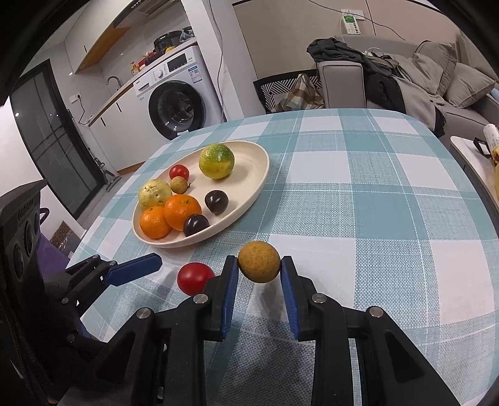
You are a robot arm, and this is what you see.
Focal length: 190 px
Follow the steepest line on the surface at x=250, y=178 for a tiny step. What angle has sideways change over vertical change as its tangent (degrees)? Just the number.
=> 82
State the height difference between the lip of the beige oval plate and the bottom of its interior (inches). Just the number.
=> 0.9
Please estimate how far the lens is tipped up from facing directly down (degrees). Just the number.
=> 51
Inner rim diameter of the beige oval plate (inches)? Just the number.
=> 7.3
